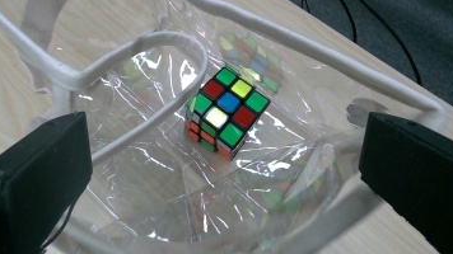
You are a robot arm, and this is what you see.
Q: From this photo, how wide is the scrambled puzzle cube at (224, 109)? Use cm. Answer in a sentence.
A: In reality, the scrambled puzzle cube at (224, 109) is 5.3 cm wide.
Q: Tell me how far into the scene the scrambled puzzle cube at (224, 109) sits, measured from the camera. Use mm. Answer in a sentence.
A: The depth of the scrambled puzzle cube at (224, 109) is 237 mm.
